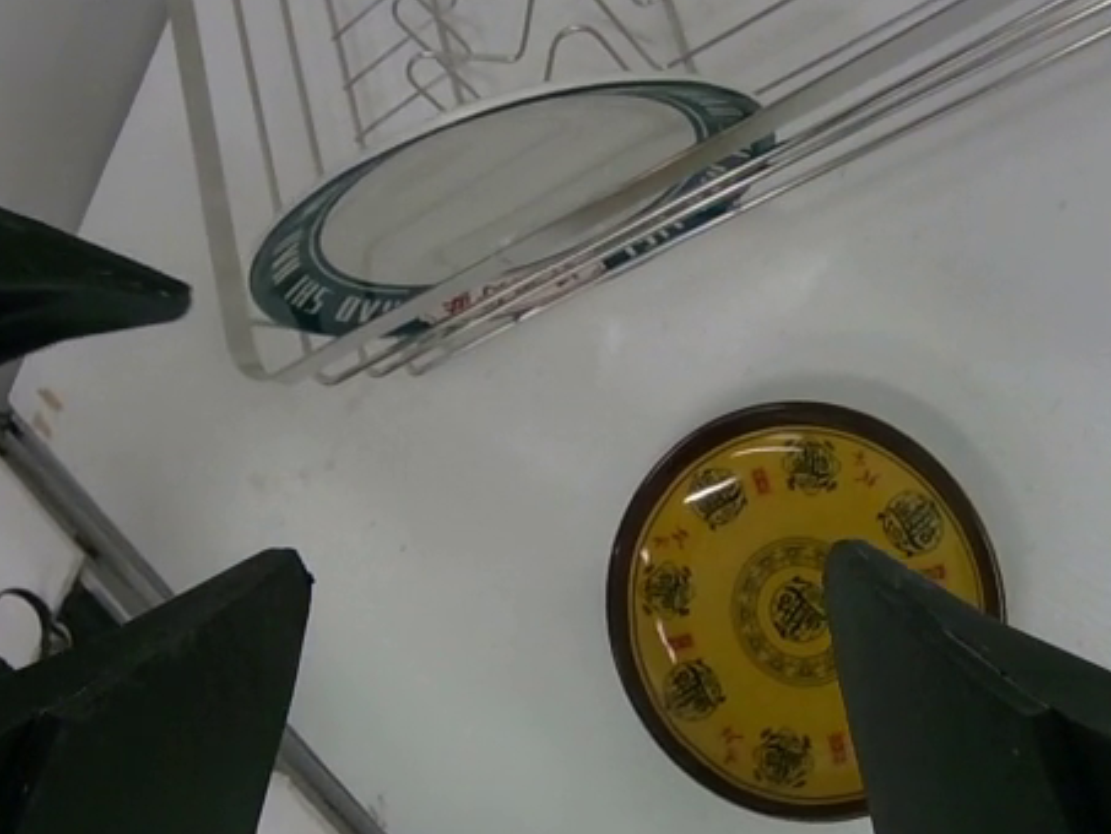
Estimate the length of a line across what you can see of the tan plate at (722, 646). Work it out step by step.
Actual span ≈ 14.9 cm
Edges: (675, 762), (899, 434)
Span in pixels = √((899 − 675)² + (762 − 434)²) = 397 px
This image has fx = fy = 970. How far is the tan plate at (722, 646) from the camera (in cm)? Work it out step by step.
Depth = focal length × actual span ÷ span in pixels = 970 × 14.9 ÷ 397 = 36.4 cm
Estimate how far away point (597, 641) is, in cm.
41.2
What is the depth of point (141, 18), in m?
0.679
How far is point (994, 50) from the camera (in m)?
0.349
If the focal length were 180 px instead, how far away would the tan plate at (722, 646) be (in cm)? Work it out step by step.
Depth = focal length × actual span ÷ span in pixels = 180 × 14.9 ÷ 397 = 6.8 cm
